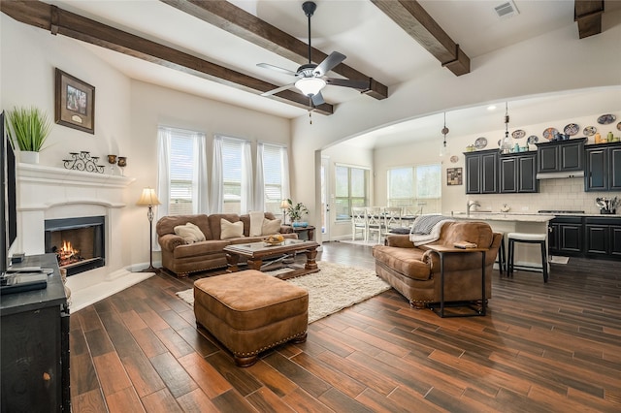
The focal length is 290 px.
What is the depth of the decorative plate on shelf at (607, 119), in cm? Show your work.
Edges: (596, 120), (616, 118)
Real span ≈ 39.2 cm
Span in the image = √((616 - 596)² + (120 - 118)²) = 20 px
Distance = focal length · real span / span in the image = 290 · 39.2 / 20 = 568.4 cm
